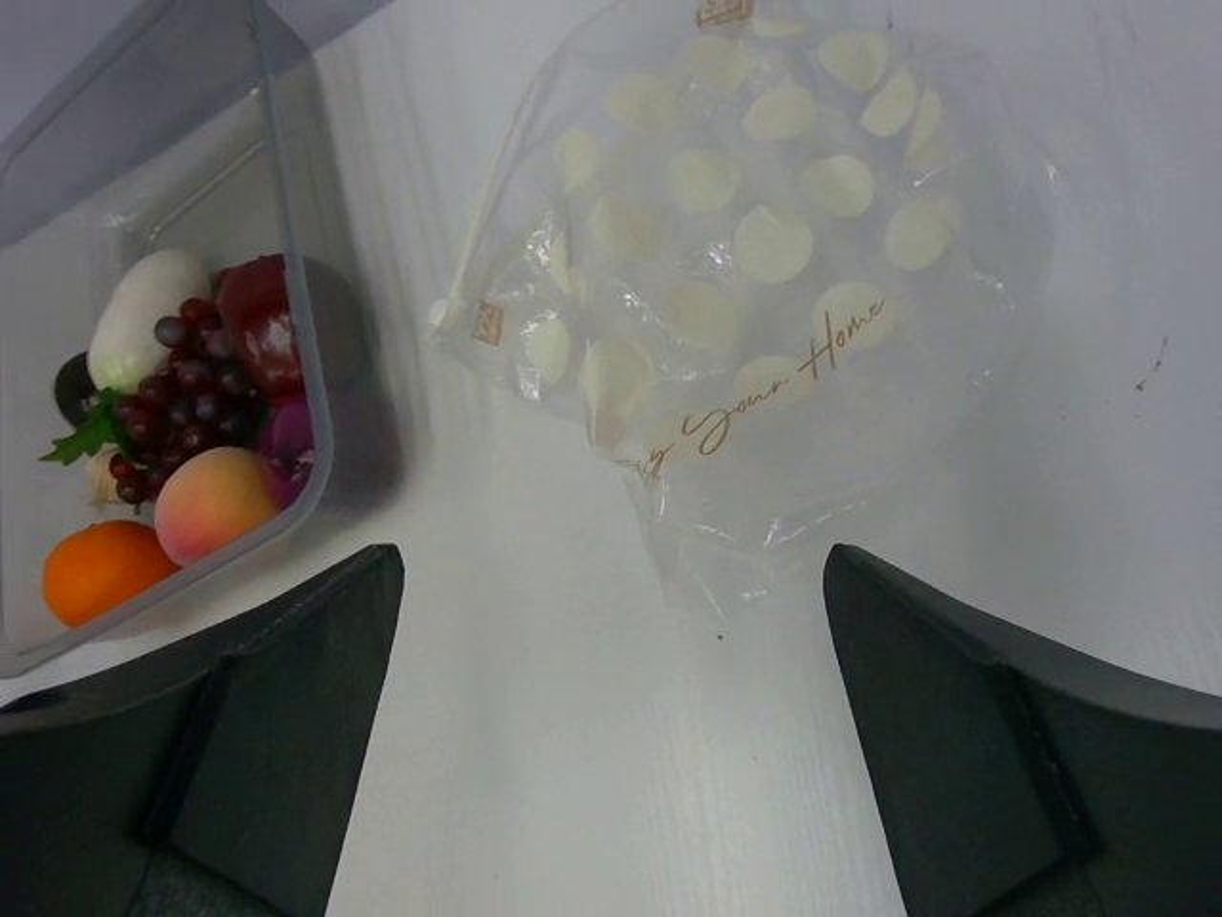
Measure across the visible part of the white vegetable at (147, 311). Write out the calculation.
True span: about 11.1 cm
Edge pixels: (95, 382), (189, 255)
Span in the image = sqrt((189 - 95)^2 + (382 - 255)^2) = 158 px
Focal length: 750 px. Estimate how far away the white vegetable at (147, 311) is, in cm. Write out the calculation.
Distance = focal length * true span / span in the image = 750 * 11.1 / 158 = 52.7 cm
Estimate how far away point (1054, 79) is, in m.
0.321
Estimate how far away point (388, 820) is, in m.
0.403
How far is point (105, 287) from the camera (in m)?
0.613
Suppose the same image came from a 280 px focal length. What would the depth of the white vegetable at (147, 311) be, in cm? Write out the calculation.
Distance = focal length * true span / span in the image = 280 * 11.1 / 158 = 19.7 cm
